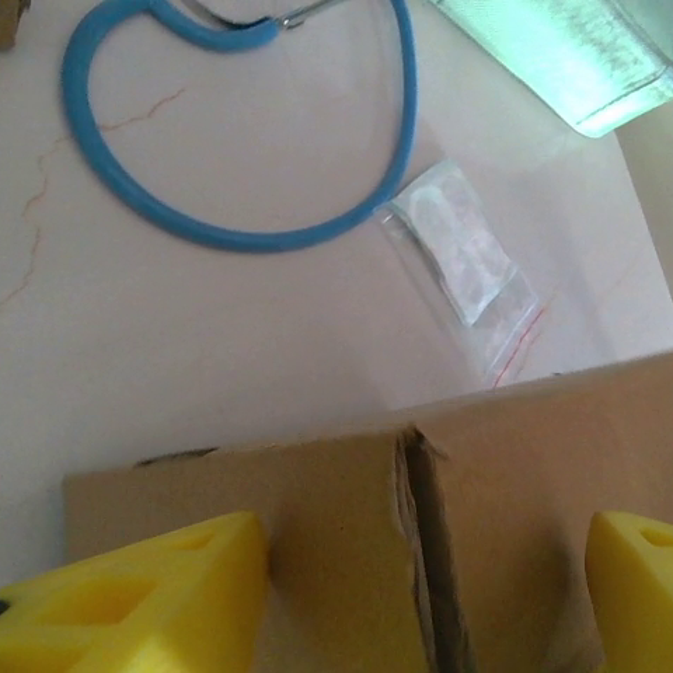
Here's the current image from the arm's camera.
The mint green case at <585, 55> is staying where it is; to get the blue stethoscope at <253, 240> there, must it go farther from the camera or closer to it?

farther

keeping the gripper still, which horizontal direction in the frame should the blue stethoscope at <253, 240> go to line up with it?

right

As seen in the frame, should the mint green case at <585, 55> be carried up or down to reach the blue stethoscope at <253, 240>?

down

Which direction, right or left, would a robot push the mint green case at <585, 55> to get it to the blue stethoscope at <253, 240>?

left

